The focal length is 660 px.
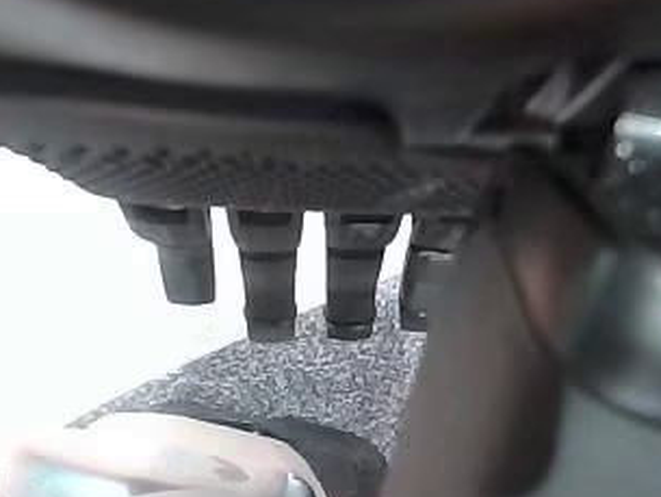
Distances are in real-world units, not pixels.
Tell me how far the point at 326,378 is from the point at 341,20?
504 mm

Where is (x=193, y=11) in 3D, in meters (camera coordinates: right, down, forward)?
(-0.011, -0.019, 0.057)

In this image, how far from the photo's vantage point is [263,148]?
0.067 meters

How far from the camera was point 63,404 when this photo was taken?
1.695ft

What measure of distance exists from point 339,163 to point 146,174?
0.86 inches

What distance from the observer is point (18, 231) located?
0.540 m

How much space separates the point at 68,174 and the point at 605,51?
0.055 m

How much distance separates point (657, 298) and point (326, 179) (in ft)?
0.114

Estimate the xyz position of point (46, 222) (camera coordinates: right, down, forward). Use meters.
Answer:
(-0.233, -0.020, 0.544)

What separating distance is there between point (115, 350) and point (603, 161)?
52.3cm

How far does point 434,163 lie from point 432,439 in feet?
0.089

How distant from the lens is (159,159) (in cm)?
7.1

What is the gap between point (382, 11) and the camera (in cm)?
5.8

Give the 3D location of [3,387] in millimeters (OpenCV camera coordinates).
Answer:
(-265, 111, 512)

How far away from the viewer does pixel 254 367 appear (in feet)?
1.777

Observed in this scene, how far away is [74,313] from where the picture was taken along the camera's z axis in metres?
0.533

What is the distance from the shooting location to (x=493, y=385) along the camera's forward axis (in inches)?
2.27

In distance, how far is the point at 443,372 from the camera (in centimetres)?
6.6
